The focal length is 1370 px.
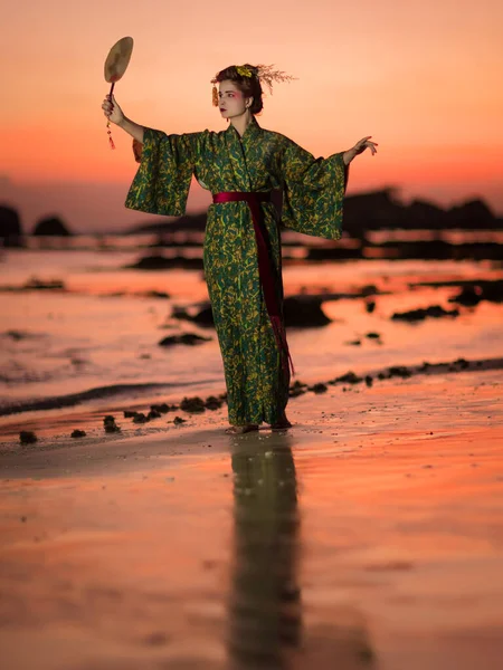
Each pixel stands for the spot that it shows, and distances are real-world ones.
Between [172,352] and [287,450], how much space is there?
7.53 meters

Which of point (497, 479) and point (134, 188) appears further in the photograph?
point (134, 188)

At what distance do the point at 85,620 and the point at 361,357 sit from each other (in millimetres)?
8940

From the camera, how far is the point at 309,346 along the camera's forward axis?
13227 mm

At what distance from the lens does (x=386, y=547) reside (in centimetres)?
368

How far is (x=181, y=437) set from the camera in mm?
6441

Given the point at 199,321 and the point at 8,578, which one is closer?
the point at 8,578

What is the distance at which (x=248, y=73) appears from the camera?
658cm

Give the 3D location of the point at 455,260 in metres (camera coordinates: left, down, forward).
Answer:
(-4.93, -1.80, 33.09)

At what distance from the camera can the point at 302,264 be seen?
107ft

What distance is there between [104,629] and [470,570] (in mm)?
958

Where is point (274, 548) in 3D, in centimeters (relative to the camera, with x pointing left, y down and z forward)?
(-6, 59, 376)

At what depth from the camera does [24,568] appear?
3609 mm

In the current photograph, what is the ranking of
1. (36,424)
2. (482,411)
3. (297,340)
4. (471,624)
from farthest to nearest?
(297,340), (36,424), (482,411), (471,624)

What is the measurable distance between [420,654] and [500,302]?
53.6 feet

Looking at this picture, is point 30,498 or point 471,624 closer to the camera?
point 471,624

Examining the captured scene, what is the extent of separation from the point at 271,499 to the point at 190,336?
390 inches

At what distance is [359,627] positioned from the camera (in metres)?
3.00

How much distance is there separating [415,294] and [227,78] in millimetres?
15028

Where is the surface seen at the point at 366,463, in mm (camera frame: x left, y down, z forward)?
(-428, 482, 5117)

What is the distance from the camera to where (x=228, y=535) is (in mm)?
3943

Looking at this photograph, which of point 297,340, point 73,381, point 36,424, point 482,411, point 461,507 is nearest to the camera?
point 461,507

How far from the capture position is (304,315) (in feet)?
51.8
